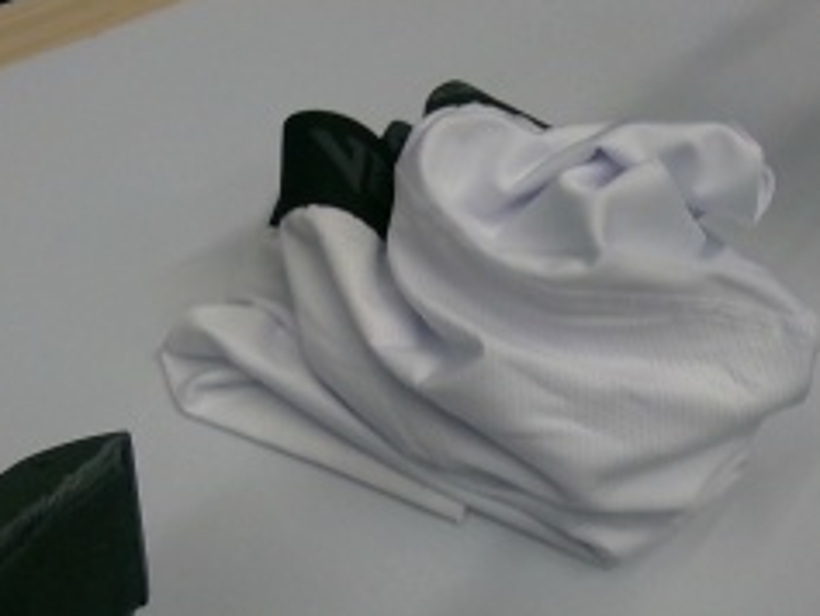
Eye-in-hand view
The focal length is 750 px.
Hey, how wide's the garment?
Close to 17.5 cm.
